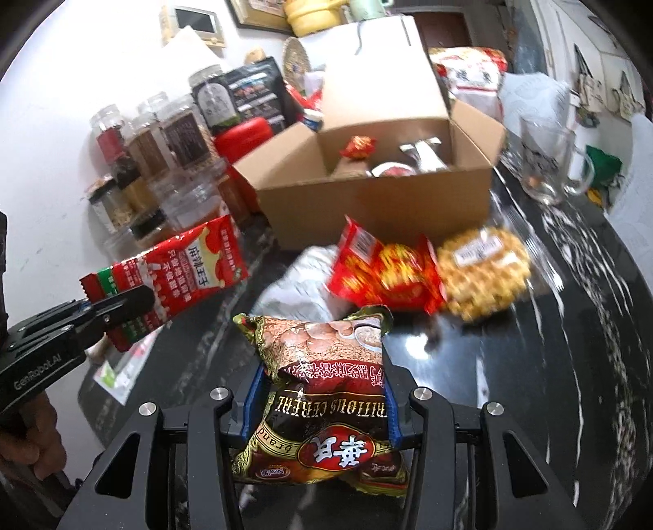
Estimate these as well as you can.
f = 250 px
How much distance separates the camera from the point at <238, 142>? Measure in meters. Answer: 0.324
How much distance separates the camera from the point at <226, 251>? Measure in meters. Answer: 0.193
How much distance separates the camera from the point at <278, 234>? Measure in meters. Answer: 0.284
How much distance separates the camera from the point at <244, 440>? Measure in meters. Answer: 0.062
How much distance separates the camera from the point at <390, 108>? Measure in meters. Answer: 0.346
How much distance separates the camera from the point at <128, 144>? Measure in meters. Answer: 0.243
